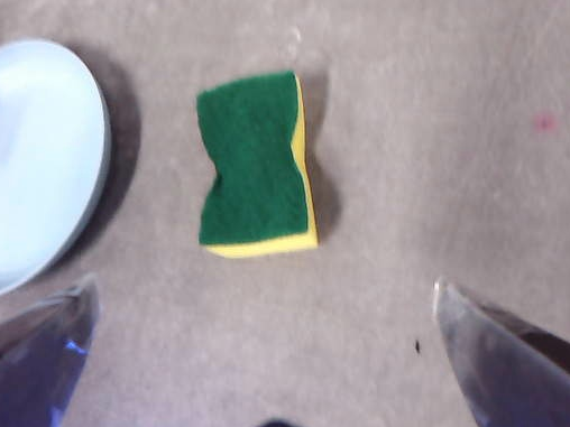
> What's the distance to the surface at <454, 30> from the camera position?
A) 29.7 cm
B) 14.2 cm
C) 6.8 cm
A) 29.7 cm
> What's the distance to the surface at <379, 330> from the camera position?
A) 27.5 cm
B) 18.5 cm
A) 27.5 cm
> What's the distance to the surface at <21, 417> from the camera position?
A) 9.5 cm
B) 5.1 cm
A) 9.5 cm
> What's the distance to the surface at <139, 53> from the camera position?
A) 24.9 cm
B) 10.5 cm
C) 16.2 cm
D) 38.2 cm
D) 38.2 cm
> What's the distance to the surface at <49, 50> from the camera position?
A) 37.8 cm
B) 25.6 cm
A) 37.8 cm
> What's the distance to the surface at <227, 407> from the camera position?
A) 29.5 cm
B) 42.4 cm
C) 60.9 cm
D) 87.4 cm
A) 29.5 cm
